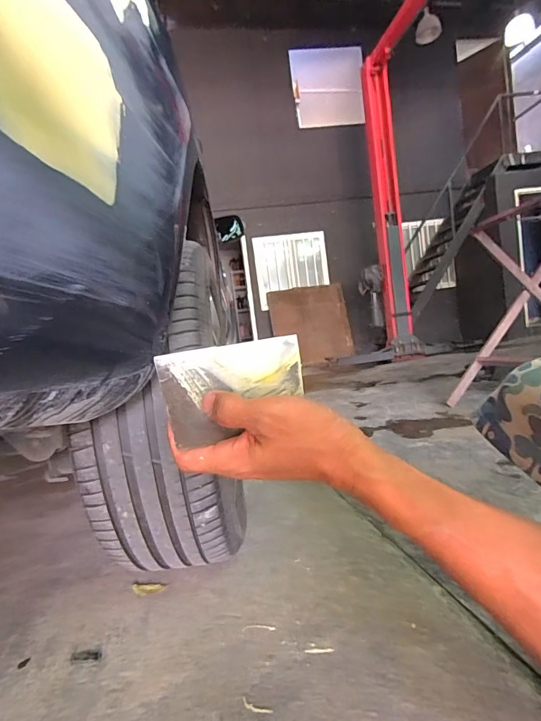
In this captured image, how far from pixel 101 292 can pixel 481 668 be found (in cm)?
71.9

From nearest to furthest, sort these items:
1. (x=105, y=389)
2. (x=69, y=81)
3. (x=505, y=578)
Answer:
1. (x=505, y=578)
2. (x=69, y=81)
3. (x=105, y=389)

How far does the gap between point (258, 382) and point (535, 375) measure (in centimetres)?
33.1

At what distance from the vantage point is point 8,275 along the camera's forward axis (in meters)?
0.283

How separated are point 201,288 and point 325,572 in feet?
2.055

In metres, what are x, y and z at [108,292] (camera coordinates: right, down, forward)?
(-0.164, -0.067, 0.404)

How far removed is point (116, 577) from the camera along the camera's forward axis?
2.933 feet

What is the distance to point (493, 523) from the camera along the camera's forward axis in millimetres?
257

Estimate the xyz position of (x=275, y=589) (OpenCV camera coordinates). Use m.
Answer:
(0.004, 0.450, 0.791)

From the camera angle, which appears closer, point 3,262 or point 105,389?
point 3,262

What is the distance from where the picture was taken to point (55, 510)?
1.351m

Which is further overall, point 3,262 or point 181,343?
point 181,343

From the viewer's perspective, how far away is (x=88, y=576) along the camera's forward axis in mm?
905

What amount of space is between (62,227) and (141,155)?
0.629ft

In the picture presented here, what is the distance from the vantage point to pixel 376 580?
0.813 metres

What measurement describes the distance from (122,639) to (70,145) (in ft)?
2.500

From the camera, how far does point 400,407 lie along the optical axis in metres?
2.493

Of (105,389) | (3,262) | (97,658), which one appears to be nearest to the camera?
(3,262)

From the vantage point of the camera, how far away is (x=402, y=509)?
0.869 feet

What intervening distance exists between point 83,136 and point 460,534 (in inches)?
16.27

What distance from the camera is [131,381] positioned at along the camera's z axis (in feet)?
1.683

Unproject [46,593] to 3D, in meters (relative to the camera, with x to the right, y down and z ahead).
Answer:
(-0.492, 0.512, 0.857)
